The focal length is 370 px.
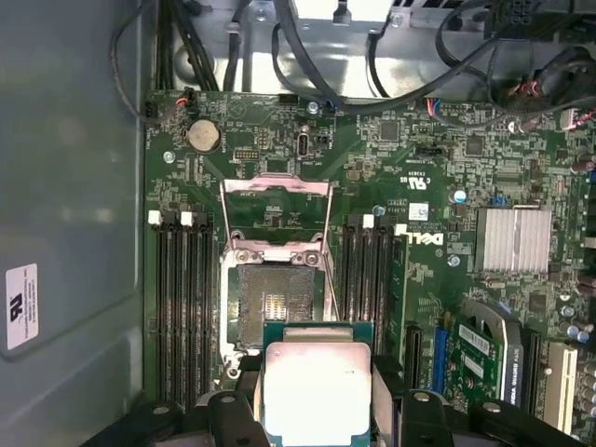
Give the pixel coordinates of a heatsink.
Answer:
[513,238]

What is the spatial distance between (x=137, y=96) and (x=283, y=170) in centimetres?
10.6

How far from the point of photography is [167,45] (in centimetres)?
25.9

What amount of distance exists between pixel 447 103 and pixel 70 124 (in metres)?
0.23

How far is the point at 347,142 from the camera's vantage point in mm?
250

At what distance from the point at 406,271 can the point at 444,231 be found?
0.177 feet

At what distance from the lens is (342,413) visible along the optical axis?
143 mm

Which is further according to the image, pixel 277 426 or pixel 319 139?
pixel 319 139

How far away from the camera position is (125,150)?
0.742ft

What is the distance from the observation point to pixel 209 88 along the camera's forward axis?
0.26 metres

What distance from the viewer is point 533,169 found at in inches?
9.86

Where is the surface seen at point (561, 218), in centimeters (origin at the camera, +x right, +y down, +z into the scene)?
(18.4, -0.7, 25.5)

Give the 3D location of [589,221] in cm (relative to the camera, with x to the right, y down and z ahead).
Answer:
(20.4, -0.5, 25.5)

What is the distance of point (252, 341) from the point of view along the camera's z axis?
0.834 ft

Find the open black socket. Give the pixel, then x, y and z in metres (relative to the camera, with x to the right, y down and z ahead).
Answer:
(276, 307), at (-0.015, 0.055, 0.253)

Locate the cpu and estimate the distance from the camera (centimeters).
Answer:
[317,387], 14.1 centimeters

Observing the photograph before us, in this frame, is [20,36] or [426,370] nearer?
[20,36]

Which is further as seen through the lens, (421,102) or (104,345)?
(421,102)

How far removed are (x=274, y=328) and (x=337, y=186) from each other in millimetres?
130

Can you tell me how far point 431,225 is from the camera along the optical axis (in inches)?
10.01
